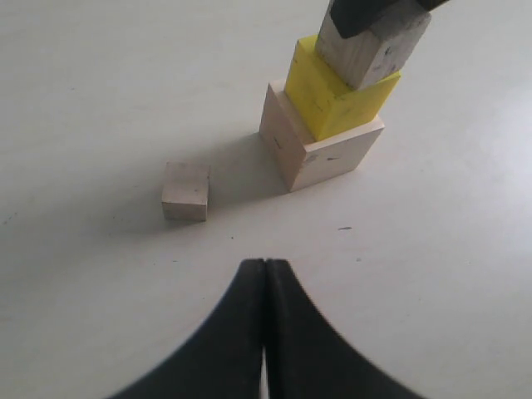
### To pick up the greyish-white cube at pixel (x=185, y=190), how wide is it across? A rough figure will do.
About 38 mm

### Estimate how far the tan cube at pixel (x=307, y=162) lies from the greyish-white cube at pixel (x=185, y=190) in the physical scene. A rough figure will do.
About 109 mm

